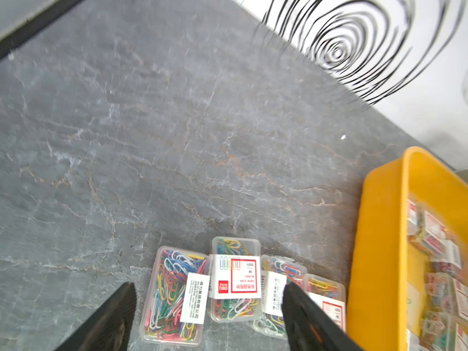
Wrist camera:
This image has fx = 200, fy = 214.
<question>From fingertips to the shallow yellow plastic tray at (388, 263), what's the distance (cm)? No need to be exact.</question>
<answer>23 cm</answer>
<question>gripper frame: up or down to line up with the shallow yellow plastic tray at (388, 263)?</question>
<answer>down</answer>
